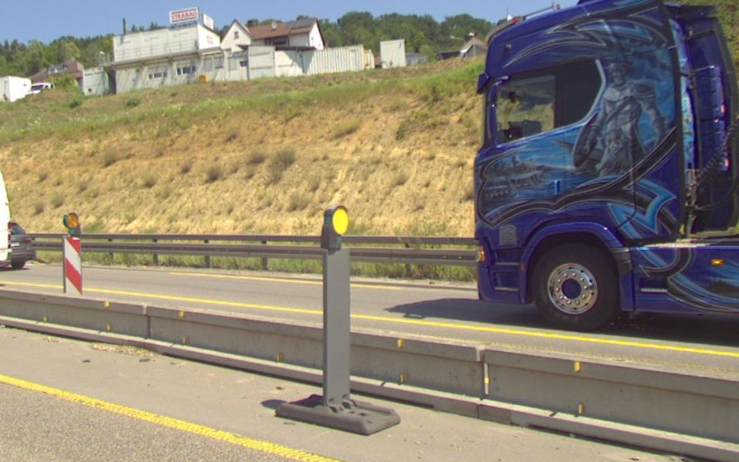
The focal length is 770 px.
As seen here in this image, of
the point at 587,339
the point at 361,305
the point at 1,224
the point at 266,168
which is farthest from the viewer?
the point at 266,168

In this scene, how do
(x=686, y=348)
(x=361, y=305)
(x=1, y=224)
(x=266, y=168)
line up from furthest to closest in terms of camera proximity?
(x=266, y=168) → (x=1, y=224) → (x=361, y=305) → (x=686, y=348)

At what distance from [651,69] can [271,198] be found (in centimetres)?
1778

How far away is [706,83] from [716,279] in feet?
6.63

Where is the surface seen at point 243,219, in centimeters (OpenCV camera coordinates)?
(-415, -36, 2505)

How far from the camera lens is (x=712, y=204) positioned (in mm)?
8793

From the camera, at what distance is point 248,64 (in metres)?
70.6

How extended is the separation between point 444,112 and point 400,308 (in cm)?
1546

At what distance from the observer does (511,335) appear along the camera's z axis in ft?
30.6

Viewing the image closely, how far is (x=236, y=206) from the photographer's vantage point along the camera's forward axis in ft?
85.6

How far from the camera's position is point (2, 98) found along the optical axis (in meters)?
74.0

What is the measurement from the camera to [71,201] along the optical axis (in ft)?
106

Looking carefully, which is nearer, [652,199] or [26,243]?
[652,199]

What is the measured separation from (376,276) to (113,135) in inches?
1005

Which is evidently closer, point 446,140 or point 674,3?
point 674,3

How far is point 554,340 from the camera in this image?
29.1 ft

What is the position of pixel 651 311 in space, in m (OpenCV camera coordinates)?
(3.05, 0.85, 9.19)

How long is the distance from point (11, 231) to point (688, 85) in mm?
12244

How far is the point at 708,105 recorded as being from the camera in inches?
350

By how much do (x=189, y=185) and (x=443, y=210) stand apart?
1173 cm

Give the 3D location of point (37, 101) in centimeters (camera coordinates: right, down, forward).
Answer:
(-3015, -1145, 6655)

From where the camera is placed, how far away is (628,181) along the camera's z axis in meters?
9.32

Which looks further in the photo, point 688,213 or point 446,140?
point 446,140
